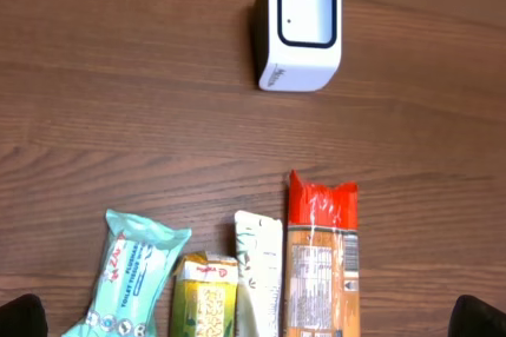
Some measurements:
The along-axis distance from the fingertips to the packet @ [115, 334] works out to 167 millimeters.
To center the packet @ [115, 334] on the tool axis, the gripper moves 109 millimeters left and 192 millimeters down.
